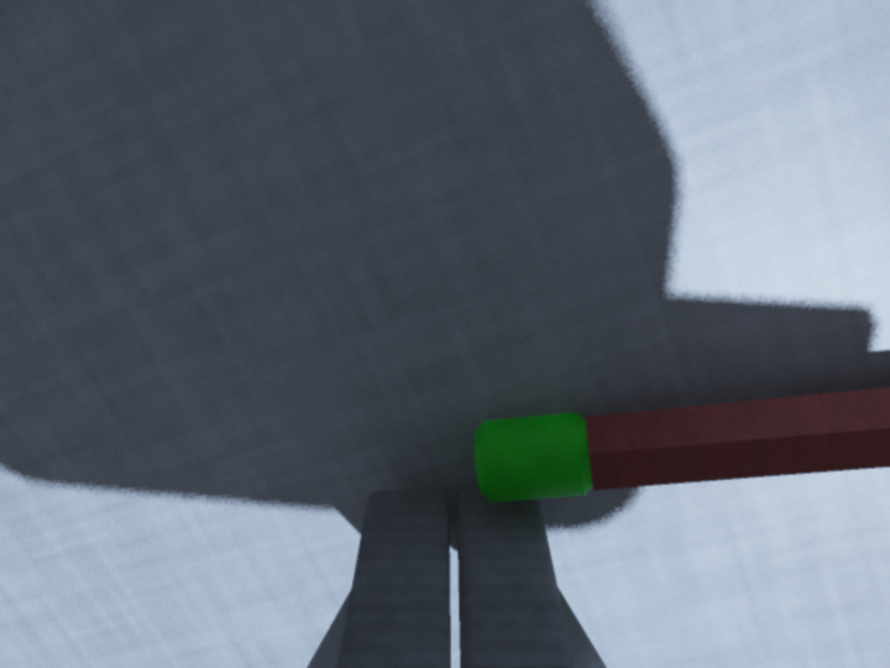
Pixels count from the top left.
What left/right and up/down correction puts pixel (31, 471) dead ahead of the jaws, in inches? Answer in a sentence.
The lateral and vertical move bringing the gripper in line with pixel (31, 471) is 2.3in left and 0.1in up.
Relative to my fingertips, how far to the side is pixel (244, 563), in inches? Answer in a sentence.
Compared with the fingertips, pixel (244, 563) sits off to the side by 1.2in left.
My fingers vs pixel (22, 286): how far apart, left to right, in inches? Answer in a sentence.
Centering the tool tip on pixel (22, 286) calls for a sideways translation of 2.1in left.
To center the gripper's aim on pixel (244, 563), which vertical direction in the camera picture? Answer in a sentence.
For pointing at pixel (244, 563), the required shift in the wrist image is down.
